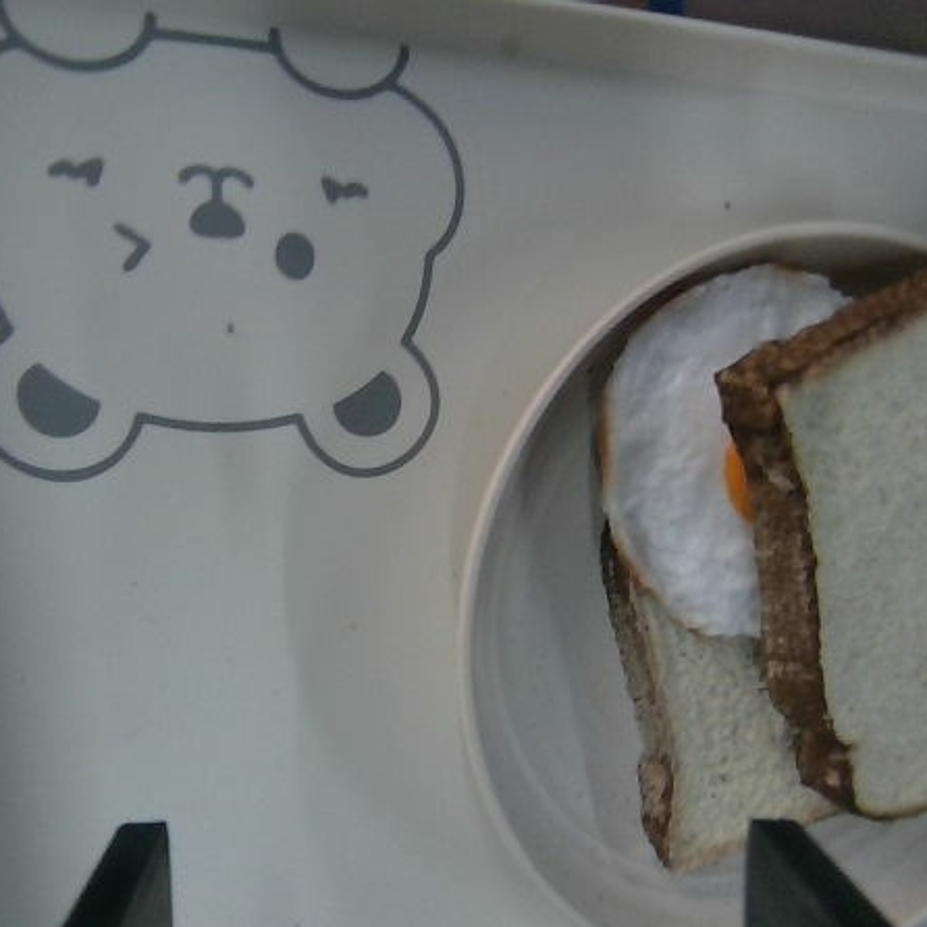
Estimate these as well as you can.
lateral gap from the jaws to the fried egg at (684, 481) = 5.9 centimeters right
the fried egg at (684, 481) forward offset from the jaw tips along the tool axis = 7.1 centimeters
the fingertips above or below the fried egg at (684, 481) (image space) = below
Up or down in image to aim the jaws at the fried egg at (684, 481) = up
